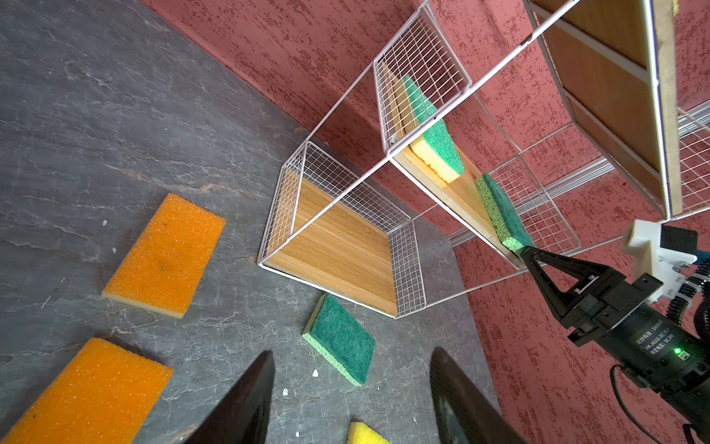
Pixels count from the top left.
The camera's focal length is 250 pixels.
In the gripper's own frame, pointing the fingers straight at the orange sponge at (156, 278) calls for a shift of 19.0 centimeters to the left and 7.0 centimeters down.
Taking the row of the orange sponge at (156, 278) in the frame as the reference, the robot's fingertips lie below it.
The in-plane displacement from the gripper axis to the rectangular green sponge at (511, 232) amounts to 20.7 centimeters to the right and 6.8 centimeters down.
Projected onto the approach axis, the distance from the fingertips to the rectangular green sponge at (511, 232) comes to 21.4 centimeters.
